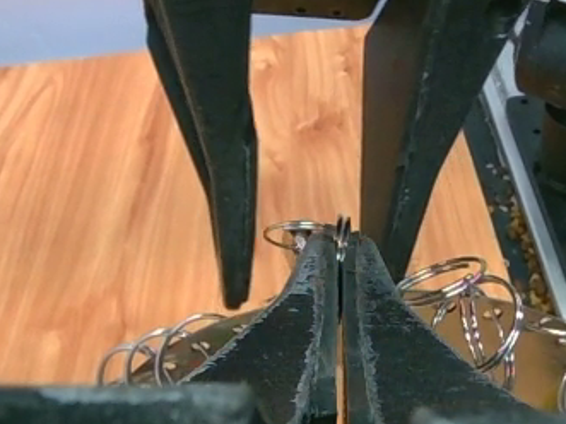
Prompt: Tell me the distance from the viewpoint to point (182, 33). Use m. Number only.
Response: 0.135

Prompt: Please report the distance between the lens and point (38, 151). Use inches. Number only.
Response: 25.3

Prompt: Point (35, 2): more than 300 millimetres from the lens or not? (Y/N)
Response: Y

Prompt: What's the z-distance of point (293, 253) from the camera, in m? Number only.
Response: 0.509

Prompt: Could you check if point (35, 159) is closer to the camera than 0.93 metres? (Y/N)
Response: Y

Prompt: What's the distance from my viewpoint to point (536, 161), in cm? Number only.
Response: 52.3

